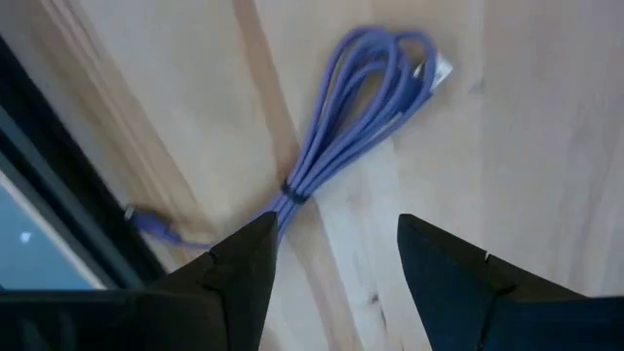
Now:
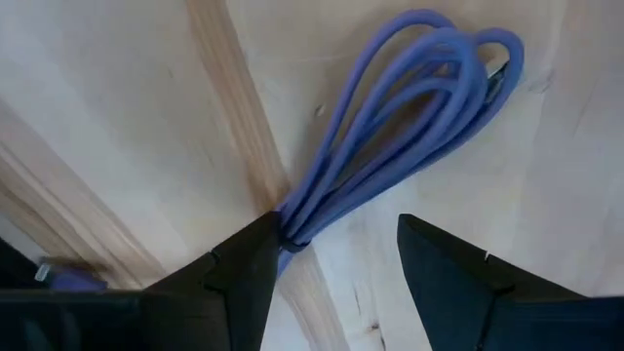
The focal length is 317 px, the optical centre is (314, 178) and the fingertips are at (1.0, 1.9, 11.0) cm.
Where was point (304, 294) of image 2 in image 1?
[312, 256]
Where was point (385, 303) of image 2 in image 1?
[382, 274]
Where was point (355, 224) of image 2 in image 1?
[353, 196]
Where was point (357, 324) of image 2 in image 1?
[359, 293]
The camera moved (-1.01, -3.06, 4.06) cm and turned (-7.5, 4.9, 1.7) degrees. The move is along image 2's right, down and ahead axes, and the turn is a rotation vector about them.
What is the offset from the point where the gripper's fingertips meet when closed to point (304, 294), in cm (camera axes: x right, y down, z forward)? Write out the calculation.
Match in image 1: (312, 256)
Lens distortion: small
With the camera's turn undone = (312, 256) rotated by (7.5, -4.9, -1.7) degrees = (287, 214)
Parallax in y = 214 - 294 = -80 px
Pixels from centre = 214 - 178 = 36 px
Depth = (focal length × move down - pixels from centre × move ahead) / parallax = (317 × (-3.06) - 36 × 4.06) / (-80) = (-970.02 - 146.16) / (-80) = -1116.18 / (-80) = 14.0 cm
Right of the camera = (x - centre x) × depth / focal length = (304 - 314) × 14.0 / 317 = -0.4 cm
Down from the camera = (y - centre y) × depth / focal length = (294 - 178) × 14.0 / 317 = 5.1 cm
From the fingertips = (right, down, depth) - fingertips = (-0.4, 5.1, 14.0) - (1.0, 1.9, 11.0) = (-1.4, 3.2, 3.0) cm
Between the fingers? no
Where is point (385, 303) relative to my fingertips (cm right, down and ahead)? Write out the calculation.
Match in image 1: (382, 274)
Lens distortion: small
With the camera's turn undone = (382, 274) rotated by (7.5, -4.9, -1.7) degrees = (355, 228)
Parallax in y = 228 - 303 = -75 px
Pixels from centre = 228 - 178 = 50 px
Depth = (focal length × move down - pixels from centre × move ahead) / parallax = (317 × (-3.06) - 50 × 4.06) / (-75) = (-970.02 - 203) / (-75) = -1173.02 / (-75) = 15.6 cm
Right of the camera = (x - centre x) × depth / focal length = (385 - 314) × 15.6 / 317 = 3.5 cm
Down from the camera = (y - centre y) × depth / focal length = (303 - 178) × 15.6 / 317 = 6.2 cm
From the fingertips = (right, down, depth) - fingertips = (3.5, 6.2, 15.6) - (1.0, 1.9, 11.0) = (2.5, 4.3, 4.6) cm
Between the fingers? no
